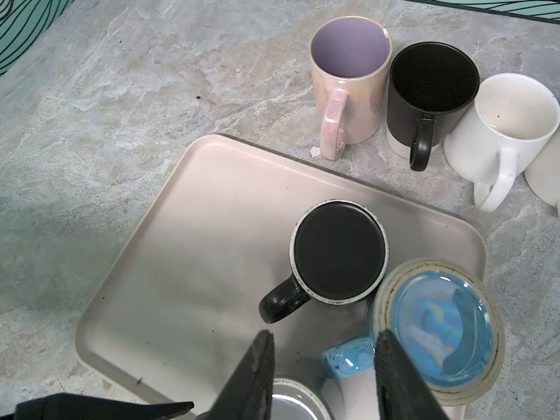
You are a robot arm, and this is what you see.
If the image were rotated 180 degrees, which side of the black mug seen at (434, 82) would the matte dark mug seen at (338, 245) be on, right or left? Answer: Right
Were both items moved onto the same ray from the camera without changing their distances, which would be the occluder, the blue glazed mug seen at (434, 305) or the black mug seen at (434, 82)? Answer: The blue glazed mug
Counting items across the picture from one side, which side, right or left, should you count from for the blue glazed mug seen at (434, 305) to be counted after the matte dark mug seen at (338, 245)? Answer: Left
If a banner gradually covered the image from the bottom up, which of the blue glazed mug seen at (434, 305) or the black mug seen at (434, 82) would be hidden first? Answer: The blue glazed mug
A person stands in front of the camera, facing it. Which of their hands, right or left, is farther from the blue glazed mug seen at (434, 305)? Answer: Right
To shove the black mug seen at (434, 82) toward the middle of the image, which side of it do you press on, left or right? Answer: Right
